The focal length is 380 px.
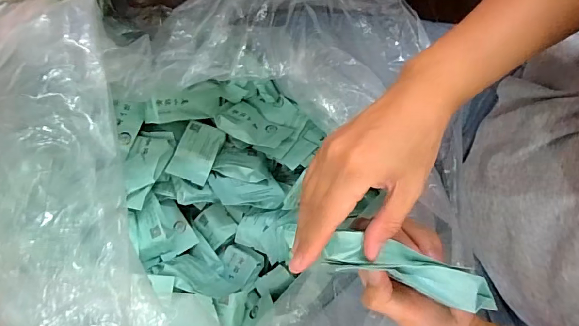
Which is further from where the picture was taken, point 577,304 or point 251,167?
point 251,167

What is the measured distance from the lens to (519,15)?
0.277 meters

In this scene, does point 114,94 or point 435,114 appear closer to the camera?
point 435,114

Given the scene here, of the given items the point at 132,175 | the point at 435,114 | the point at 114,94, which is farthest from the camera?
the point at 132,175

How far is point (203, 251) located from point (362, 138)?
0.372 m

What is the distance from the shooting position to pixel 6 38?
0.280 metres

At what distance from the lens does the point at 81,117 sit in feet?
0.981

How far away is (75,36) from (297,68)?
0.217 meters

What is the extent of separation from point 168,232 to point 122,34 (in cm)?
26.0

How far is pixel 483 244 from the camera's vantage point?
37.5 centimetres

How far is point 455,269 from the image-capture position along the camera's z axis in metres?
0.266

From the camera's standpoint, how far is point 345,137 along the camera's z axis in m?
0.256

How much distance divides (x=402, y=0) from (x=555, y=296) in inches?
13.35

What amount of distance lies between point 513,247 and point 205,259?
37.8 centimetres

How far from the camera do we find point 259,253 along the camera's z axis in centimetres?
54.8

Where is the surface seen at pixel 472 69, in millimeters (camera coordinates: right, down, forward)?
(130, -67, 268)

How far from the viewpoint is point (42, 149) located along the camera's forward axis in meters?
0.276

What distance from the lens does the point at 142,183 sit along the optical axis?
1.615ft

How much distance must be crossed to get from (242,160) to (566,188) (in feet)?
1.290

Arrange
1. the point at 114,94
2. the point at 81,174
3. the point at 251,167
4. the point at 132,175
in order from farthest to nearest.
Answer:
the point at 251,167 > the point at 132,175 > the point at 114,94 > the point at 81,174

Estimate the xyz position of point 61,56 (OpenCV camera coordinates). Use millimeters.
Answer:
(-181, -85, 301)

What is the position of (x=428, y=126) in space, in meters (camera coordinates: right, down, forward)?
(0.093, -0.024, 0.253)

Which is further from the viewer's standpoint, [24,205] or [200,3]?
[200,3]
